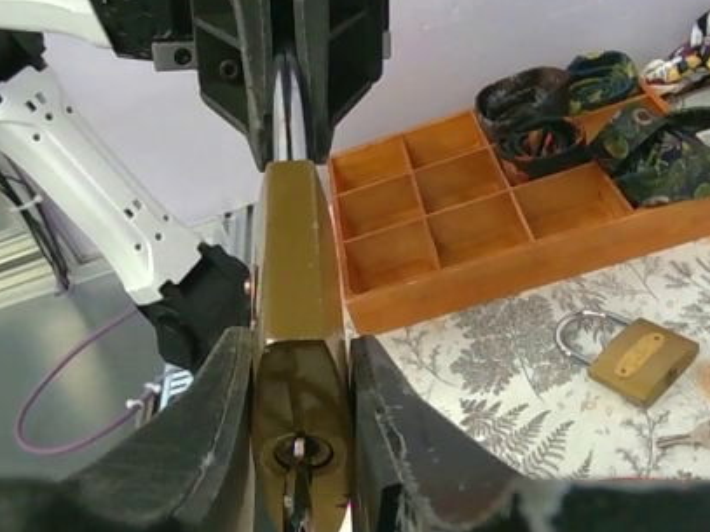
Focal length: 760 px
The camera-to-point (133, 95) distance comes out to 83.0 cm.
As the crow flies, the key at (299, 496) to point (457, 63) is 78.2 cm.
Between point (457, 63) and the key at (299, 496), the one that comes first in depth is the key at (299, 496).
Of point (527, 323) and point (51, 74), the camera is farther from point (527, 323).
